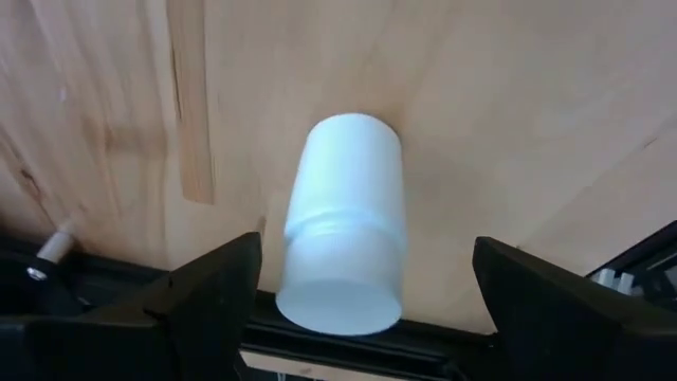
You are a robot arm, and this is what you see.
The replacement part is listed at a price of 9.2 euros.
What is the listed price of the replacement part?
9.2 euros
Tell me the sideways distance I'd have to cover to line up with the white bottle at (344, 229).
Looks like 0.9 centimetres to the left.
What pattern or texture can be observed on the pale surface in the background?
The surface displays a natural wood grain with darker streaks.
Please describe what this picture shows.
A plain white, roughly cylindrical object is seen against a pale wooden surface, with the dark fingers of a gripper on either side at the lower edge of the view.
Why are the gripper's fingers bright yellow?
The gripper's fingers are not yellow; they are black.
